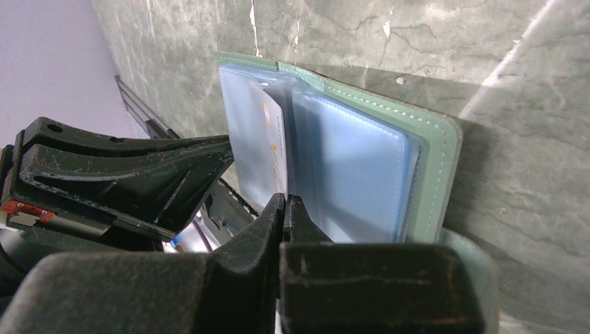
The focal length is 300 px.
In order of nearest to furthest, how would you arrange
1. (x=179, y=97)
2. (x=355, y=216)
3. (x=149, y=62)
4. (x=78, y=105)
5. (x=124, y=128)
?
(x=355, y=216)
(x=179, y=97)
(x=149, y=62)
(x=78, y=105)
(x=124, y=128)

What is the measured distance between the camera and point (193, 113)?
0.984ft

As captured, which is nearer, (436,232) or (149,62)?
(436,232)

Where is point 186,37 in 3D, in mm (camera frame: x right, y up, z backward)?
(-91, 102, -238)

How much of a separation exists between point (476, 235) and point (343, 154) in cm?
5.5

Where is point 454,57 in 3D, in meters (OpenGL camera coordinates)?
(0.045, 0.031, -0.087)

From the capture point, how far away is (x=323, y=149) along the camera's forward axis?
5.24 inches

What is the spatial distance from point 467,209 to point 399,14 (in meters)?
0.07

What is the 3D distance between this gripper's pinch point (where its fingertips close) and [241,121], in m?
0.07

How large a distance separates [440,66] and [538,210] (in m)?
0.05

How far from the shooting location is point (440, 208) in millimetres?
99

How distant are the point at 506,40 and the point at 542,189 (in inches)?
1.63

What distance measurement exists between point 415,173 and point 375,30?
51 mm

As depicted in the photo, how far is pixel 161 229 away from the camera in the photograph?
20.6 cm

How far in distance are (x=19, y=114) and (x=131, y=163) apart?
513 mm

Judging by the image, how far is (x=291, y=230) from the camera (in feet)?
0.32

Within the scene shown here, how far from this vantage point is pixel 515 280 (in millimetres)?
98

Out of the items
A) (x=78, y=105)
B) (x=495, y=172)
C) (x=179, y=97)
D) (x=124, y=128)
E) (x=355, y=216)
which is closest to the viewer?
(x=495, y=172)

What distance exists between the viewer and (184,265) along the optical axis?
33mm

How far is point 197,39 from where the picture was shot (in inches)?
8.74

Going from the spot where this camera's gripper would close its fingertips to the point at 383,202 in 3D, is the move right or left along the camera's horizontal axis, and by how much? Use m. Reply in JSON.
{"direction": "right", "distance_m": 0.037}

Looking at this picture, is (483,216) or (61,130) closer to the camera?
(483,216)

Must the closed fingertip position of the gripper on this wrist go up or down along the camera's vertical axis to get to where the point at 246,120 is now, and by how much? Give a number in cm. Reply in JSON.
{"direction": "up", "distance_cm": 4.5}

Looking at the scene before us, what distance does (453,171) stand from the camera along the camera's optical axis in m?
0.09

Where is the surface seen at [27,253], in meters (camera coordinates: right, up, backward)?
(-0.157, -0.051, -0.172)

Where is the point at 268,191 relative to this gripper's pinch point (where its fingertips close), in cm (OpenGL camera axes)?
(-1.5, 0.3, -4.2)

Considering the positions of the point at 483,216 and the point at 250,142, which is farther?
the point at 250,142
